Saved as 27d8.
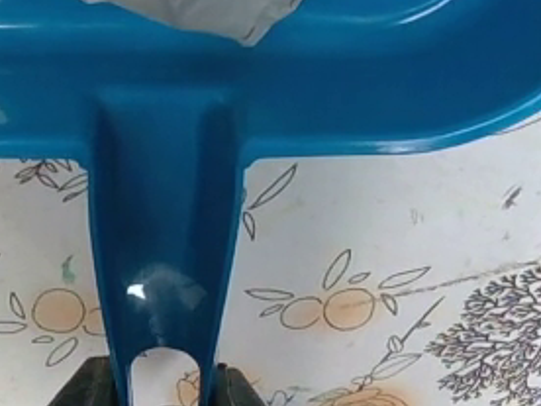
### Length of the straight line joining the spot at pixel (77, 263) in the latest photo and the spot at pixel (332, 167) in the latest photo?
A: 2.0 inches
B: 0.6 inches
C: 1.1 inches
A

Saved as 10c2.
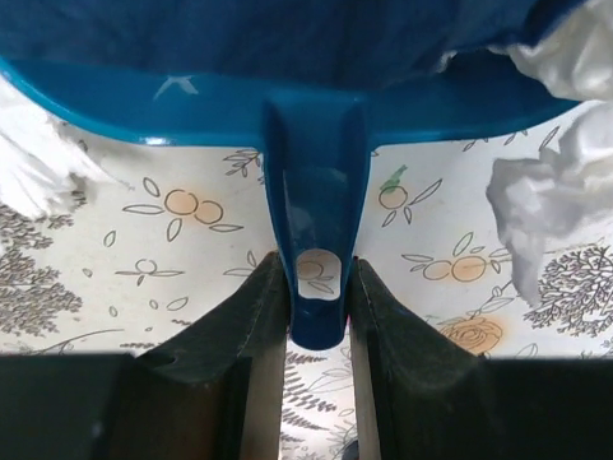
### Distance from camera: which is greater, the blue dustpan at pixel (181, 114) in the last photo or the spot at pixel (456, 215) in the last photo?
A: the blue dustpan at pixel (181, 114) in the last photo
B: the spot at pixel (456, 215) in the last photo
B

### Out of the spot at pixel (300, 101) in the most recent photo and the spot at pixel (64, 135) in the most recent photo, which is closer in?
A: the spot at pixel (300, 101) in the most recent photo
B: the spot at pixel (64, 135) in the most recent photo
A

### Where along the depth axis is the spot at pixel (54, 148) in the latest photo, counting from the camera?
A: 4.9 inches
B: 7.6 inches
A

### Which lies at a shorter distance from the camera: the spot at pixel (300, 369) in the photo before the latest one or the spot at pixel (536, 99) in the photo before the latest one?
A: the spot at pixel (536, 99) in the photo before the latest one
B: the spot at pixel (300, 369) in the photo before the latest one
A

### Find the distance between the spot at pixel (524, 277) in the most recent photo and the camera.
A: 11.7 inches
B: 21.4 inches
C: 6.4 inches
C

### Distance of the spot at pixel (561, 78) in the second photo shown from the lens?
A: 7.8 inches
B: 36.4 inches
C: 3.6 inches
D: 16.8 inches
C

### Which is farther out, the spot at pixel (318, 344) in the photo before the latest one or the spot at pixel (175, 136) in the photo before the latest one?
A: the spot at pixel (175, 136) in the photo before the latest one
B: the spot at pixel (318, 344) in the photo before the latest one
B

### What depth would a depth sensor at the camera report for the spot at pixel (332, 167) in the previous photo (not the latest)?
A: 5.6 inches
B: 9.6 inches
A

